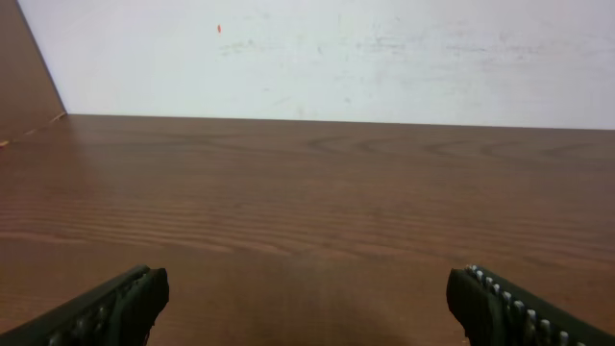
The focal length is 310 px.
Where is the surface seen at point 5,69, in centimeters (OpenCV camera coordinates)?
(-51.3, -17.5, 52.2)

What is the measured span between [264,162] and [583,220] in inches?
16.53

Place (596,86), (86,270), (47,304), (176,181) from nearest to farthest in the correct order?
(47,304), (86,270), (176,181), (596,86)

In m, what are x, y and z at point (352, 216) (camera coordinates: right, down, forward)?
(0.051, 0.052, 0.375)

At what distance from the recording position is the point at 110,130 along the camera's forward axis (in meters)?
0.579

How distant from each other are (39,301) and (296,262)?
0.231 metres

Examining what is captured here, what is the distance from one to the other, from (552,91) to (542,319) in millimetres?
653

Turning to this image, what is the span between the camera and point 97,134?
1.848ft

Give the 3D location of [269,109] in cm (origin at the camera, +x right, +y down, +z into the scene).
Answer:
(-7.9, -12.6, 61.1)

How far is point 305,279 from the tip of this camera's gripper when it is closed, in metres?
0.214

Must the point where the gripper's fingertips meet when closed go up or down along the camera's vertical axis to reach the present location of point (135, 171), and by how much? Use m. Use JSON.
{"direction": "up", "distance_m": 0.036}

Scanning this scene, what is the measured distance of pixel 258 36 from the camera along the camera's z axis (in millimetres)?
544

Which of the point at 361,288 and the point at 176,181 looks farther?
the point at 176,181

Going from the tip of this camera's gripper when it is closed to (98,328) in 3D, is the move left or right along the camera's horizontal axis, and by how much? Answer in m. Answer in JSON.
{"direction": "left", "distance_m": 0.045}

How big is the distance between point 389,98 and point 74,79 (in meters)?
0.612

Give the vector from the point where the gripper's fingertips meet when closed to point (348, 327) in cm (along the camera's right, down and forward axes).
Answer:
(3.3, 9.3, 16.2)

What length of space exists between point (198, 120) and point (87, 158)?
19.9cm

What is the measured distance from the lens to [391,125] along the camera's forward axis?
603 mm

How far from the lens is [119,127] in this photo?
1.929 feet

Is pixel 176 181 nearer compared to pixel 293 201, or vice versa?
pixel 293 201

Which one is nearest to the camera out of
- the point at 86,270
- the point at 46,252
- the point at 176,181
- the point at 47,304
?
the point at 47,304

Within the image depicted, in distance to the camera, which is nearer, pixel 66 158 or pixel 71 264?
pixel 71 264

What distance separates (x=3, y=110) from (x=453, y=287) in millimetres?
719

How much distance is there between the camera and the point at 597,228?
1.183 feet

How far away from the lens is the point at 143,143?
0.532 metres

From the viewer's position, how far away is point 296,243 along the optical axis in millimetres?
337

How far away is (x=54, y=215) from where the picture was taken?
37.2 centimetres
